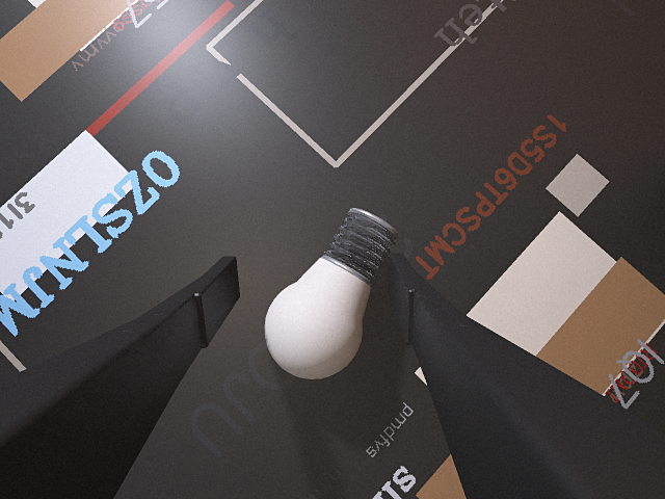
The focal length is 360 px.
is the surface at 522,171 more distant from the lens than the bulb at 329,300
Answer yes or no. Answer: yes
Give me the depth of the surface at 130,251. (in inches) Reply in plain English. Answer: The surface at 130,251 sits 7.0 in from the camera.
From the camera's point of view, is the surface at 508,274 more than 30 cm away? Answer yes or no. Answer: no
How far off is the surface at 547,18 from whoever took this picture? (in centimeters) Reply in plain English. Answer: The range from the camera to the surface at 547,18 is 19.3 cm.
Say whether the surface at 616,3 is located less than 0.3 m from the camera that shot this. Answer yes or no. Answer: yes
